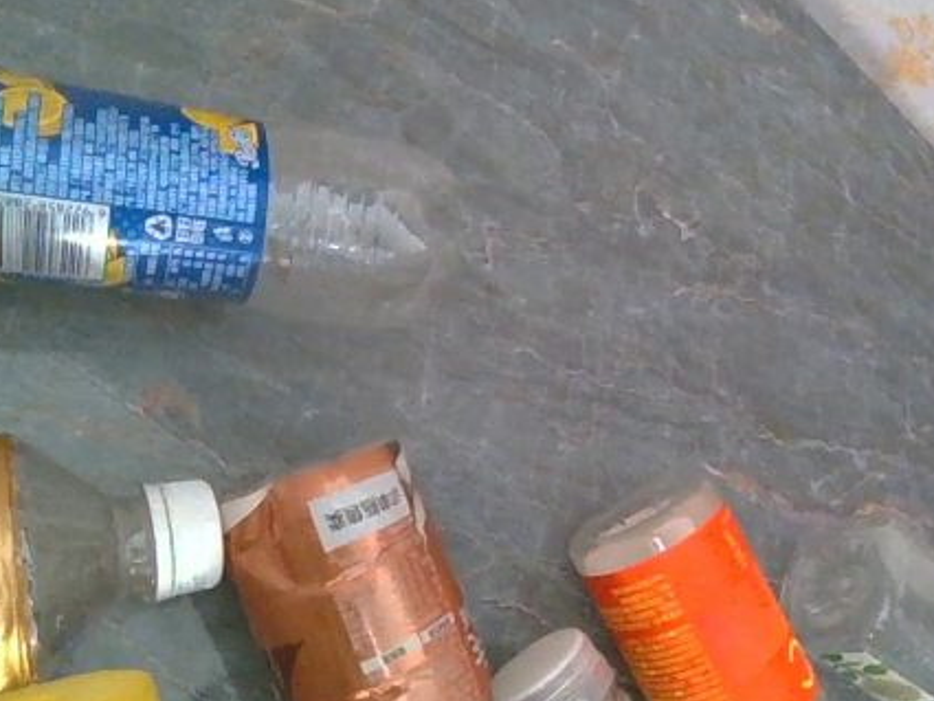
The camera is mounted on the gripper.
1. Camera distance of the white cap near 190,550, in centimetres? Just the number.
22.0
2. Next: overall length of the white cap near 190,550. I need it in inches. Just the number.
1.1
